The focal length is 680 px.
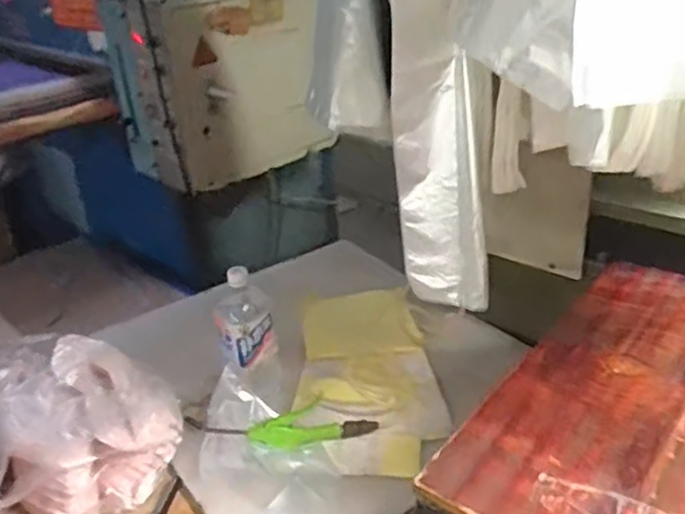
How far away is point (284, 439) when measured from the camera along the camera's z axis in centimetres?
94.3

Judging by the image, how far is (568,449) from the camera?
67.8 cm

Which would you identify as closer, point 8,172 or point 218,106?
point 218,106

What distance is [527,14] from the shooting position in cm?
57.9

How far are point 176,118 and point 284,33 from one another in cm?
34.4

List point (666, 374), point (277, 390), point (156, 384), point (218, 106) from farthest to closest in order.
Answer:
point (218, 106) → point (277, 390) → point (156, 384) → point (666, 374)

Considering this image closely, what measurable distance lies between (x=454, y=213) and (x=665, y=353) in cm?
29.8

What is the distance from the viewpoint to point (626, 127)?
63.7 centimetres

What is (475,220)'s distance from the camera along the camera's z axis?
82.6 cm

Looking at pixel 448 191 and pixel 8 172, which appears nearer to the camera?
pixel 448 191

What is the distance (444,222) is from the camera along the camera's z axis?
0.874m

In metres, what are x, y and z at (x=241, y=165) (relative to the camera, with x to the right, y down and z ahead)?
(-0.258, -0.234, 1.736)

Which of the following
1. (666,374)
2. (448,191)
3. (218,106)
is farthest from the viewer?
(218,106)

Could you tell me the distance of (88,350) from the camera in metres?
1.035

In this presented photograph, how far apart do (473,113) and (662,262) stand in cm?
38.0

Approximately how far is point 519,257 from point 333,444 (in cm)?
40.9

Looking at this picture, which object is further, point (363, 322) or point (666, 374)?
point (363, 322)

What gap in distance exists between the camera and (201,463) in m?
0.945

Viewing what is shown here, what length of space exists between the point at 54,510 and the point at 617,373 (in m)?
0.710

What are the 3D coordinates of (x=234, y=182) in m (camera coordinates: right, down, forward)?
(-0.287, -0.199, 1.805)

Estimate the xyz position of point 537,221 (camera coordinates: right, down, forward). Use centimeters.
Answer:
(29.9, -5.5, 103.8)

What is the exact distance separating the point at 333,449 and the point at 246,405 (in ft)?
0.464

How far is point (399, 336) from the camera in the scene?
1.164 metres
